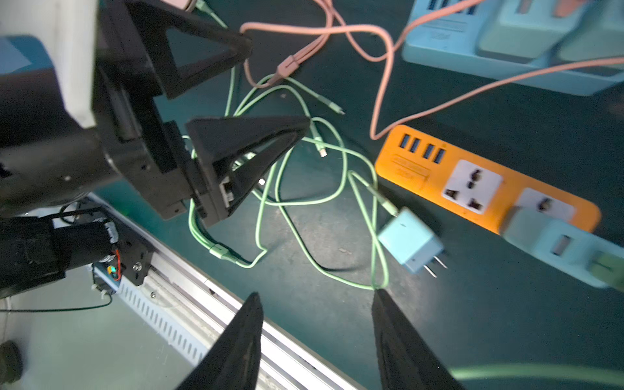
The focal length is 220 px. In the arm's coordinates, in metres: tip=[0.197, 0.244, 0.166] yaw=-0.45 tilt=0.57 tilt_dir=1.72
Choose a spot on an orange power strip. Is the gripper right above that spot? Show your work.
Orange power strip: at (472, 182)
Going straight down, the gripper lands at: (362, 232)
Offset right in the image: about 0.095 m
Offset up in the image: about 0.051 m
Image right, in the arm's axes = (cos(yaw), sin(yaw)) = (cos(-0.45), sin(-0.45)) = (0.900, -0.435)
Image up, in the arm's axes = (-sin(yaw), cos(yaw)) = (0.435, 0.900)
Move = offset right * image right + offset up * image up = 0.095 * (0.900, -0.435) + 0.051 * (0.435, 0.900) = (0.108, 0.005) m
New position = tip + move = (0.197, 0.244) + (0.108, 0.005) = (0.305, 0.249) m
Distance to move = sqrt(0.108^2 + 0.005^2) = 0.108 m
Lined up (within 0.02 m)? 0.108 >= 0.02, so no
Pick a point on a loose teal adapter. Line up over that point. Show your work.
Loose teal adapter: at (410, 239)
Going straight down, the gripper lands at: (362, 232)
Offset right in the image: about 0.048 m
Offset up in the image: about 0.002 m
Image right, in the arm's axes = (cos(yaw), sin(yaw)) = (cos(-0.45), sin(-0.45)) = (0.900, -0.435)
Image up, in the arm's axes = (-sin(yaw), cos(yaw)) = (0.435, 0.900)
Move = offset right * image right + offset up * image up = 0.048 * (0.900, -0.435) + 0.002 * (0.435, 0.900) = (0.044, -0.019) m
New position = tip + move = (0.197, 0.244) + (0.044, -0.019) = (0.241, 0.225) m
Distance to move = sqrt(0.044^2 + (-0.019)^2) = 0.048 m
Lined up before moving (within 0.02 m)? 0.048 >= 0.02, so no
